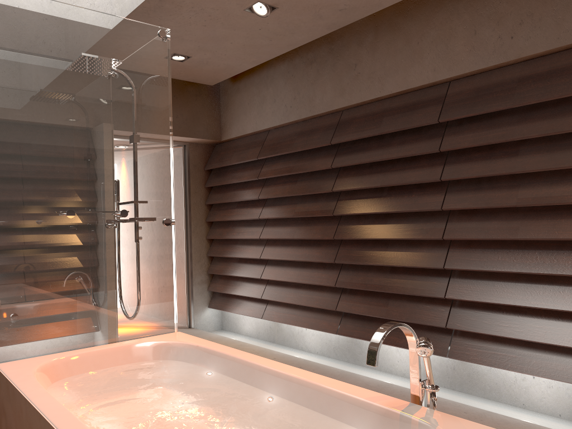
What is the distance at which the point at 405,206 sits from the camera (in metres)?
3.42

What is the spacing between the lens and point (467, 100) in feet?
10.2

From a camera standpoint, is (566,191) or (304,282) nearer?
(566,191)

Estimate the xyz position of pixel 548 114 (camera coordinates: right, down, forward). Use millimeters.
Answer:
(1449, -551, 2737)

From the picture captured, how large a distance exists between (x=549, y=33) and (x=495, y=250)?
4.12 feet

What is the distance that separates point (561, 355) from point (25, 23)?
10.5 feet

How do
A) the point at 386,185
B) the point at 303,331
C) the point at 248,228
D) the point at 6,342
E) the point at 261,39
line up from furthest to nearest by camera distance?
the point at 248,228, the point at 303,331, the point at 261,39, the point at 386,185, the point at 6,342

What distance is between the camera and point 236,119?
16.7ft

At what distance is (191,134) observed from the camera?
5.10 meters

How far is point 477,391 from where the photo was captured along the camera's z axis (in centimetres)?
320

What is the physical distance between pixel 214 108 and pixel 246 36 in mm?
1640

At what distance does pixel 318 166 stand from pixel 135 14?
1.76 meters

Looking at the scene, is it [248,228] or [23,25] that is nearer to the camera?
[23,25]

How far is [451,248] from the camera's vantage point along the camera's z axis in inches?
126

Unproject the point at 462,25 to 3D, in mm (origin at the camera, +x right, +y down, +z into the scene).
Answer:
(1119, -1201, 3146)

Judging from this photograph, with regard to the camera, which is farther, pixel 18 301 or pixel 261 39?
pixel 261 39

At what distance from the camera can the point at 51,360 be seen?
2.22m

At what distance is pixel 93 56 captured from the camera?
8.27ft

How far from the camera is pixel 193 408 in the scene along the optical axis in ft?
5.93

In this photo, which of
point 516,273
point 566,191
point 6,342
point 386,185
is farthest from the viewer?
point 386,185

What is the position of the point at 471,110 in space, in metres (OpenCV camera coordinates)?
(1.13, -0.64, 3.04)

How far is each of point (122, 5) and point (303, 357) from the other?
10.1ft

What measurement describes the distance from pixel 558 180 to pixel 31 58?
277 cm
